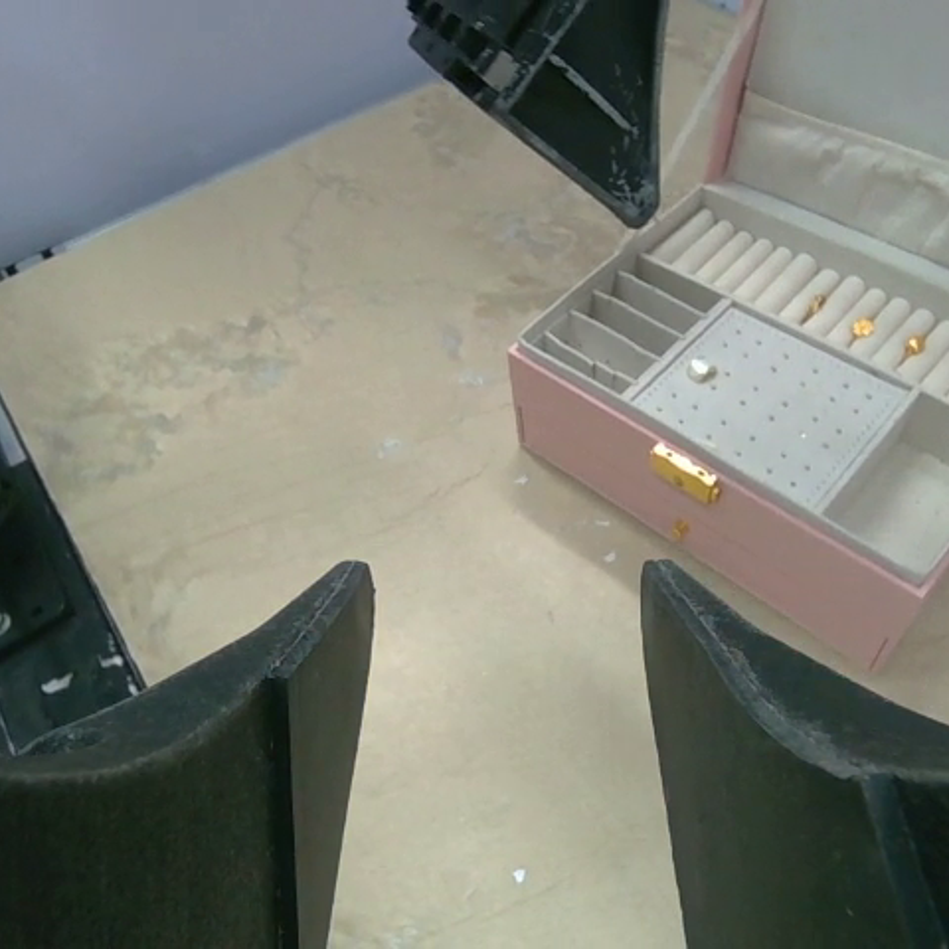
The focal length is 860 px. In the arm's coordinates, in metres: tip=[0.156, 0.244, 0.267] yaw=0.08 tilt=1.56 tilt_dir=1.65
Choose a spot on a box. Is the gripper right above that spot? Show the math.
Box: at (797, 376)
Spot straight below the gripper: (568, 911)
Gap right in the image ≈ 0.125 m
Gap up in the image ≈ 0.224 m
Image right, in the arm's axes = (cos(yaw), sin(yaw)) = (cos(0.08), sin(0.08)) = (0.997, 0.080)
Image up, in the arm's axes = (-sin(yaw), cos(yaw)) = (-0.080, 0.997)
Move = gap right · image right + gap up · image up = 0.125 · (0.997, 0.080) + 0.224 · (-0.080, 0.997) = (0.107, 0.233) m
Target = tip + move = (0.156, 0.244) + (0.107, 0.233) = (0.263, 0.477) m
Length of the move = √(0.107² + 0.233²) = 0.256 m
Lined up (within 0.02 m)? 0.256 ≥ 0.02, so no
